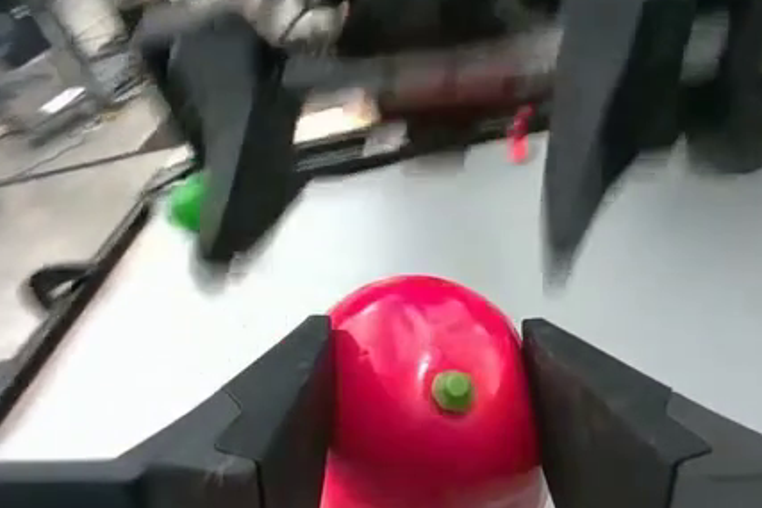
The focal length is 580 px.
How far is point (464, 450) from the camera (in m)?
0.090
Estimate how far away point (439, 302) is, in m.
0.102
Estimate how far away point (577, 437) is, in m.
0.081
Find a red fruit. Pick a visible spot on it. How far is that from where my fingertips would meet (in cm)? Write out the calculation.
Where the fingertips would meet: pixel (430, 344), depth ≈ 11.0 cm
Red fruit: pixel (432, 478), depth ≈ 9.1 cm
Ahead = object depth − fingertip depth = 9.1 − 11.0 = -1.9 cm
Right of the fingertips ≈ -0.1 cm
Down from the fingertips ≈ 1.8 cm
Distance = √(ahead² + right² + down²) = √((-1.9)² + (-0.1)² + 1.8²) = 2.6 cm
